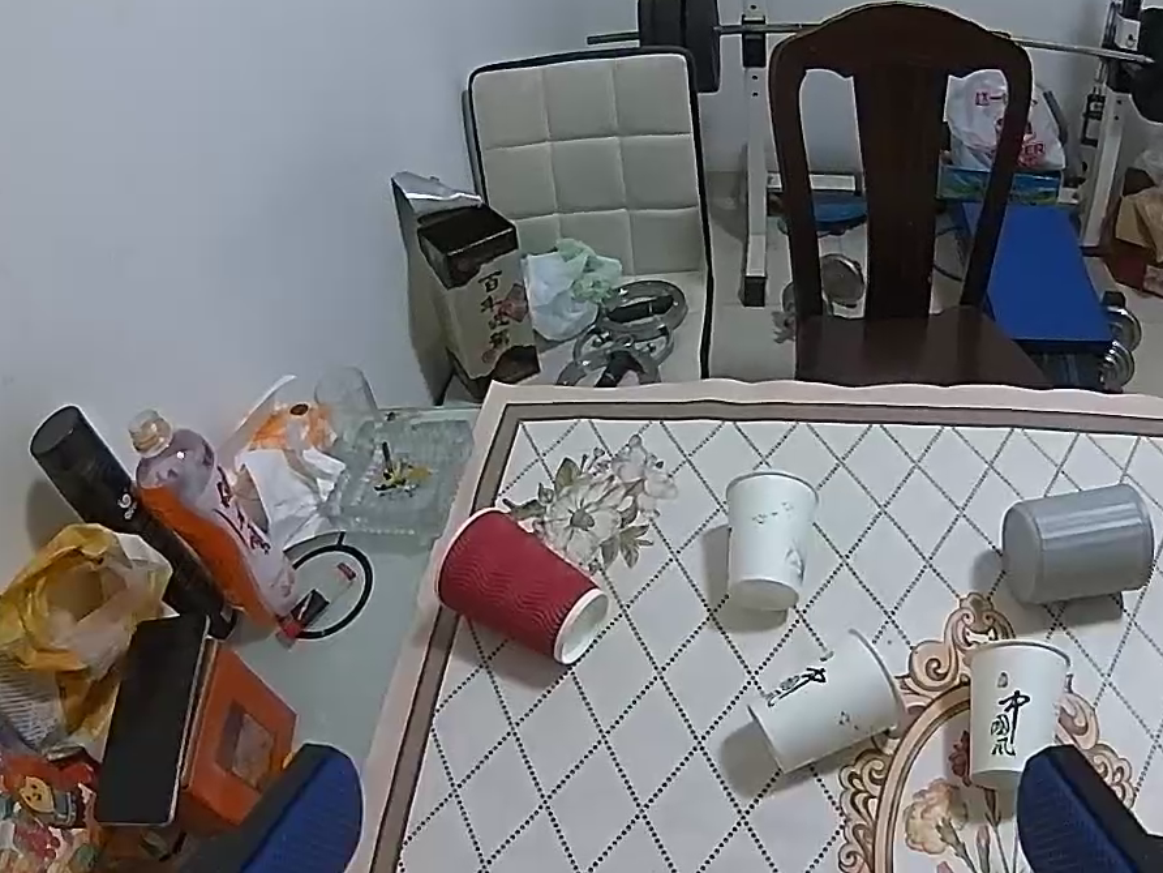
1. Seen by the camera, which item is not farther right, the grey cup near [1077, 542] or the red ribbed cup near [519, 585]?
the red ribbed cup
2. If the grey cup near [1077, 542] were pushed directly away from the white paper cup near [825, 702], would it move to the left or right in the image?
right
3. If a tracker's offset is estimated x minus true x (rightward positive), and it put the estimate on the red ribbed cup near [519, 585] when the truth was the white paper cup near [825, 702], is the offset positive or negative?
negative
